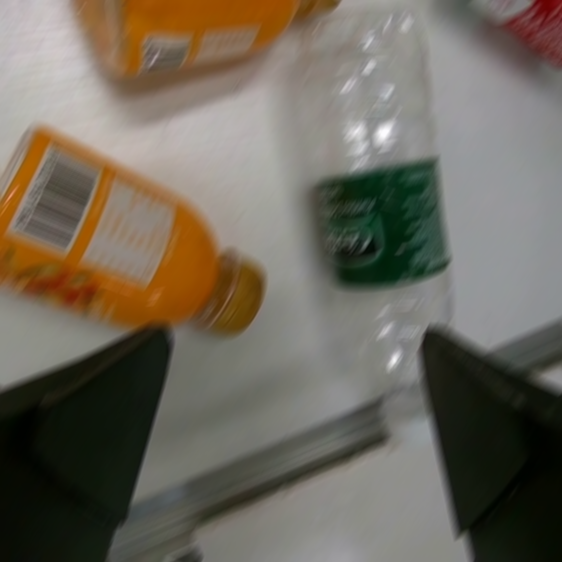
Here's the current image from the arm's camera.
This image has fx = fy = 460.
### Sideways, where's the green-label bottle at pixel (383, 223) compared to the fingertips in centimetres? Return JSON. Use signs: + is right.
{"right_cm": 3.9}

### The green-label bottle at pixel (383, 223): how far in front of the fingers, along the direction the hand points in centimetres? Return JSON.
{"answer_cm": 7.8}

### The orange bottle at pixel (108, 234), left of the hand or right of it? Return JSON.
{"answer": "left"}

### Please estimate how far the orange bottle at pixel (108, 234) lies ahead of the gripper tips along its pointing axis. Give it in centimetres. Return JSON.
{"answer_cm": 3.7}

